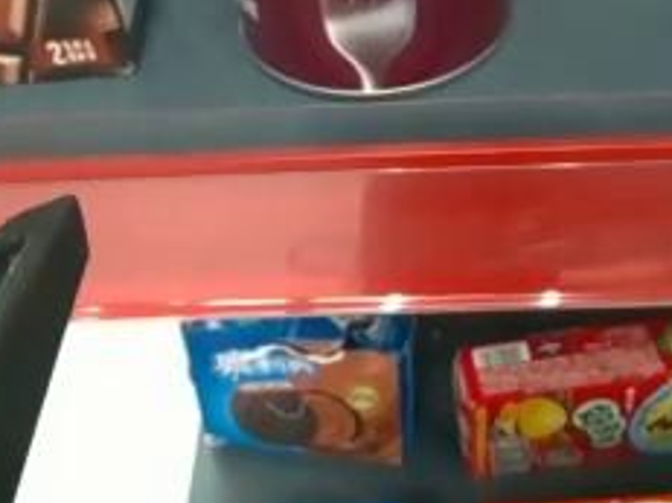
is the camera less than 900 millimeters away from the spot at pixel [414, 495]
Yes.
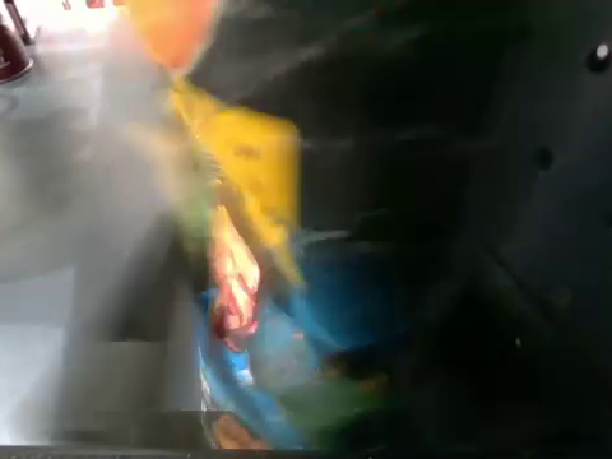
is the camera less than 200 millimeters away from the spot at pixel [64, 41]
No.
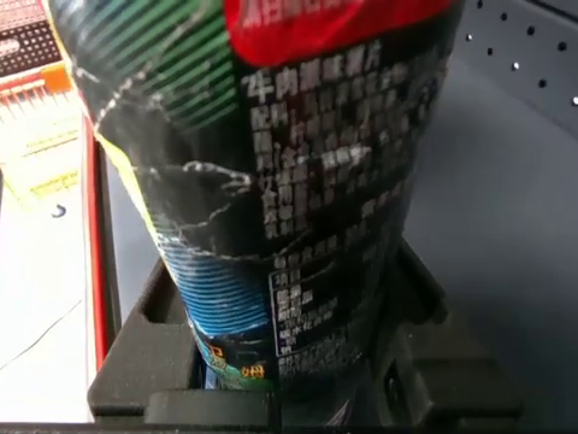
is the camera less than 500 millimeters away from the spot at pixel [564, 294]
Yes.
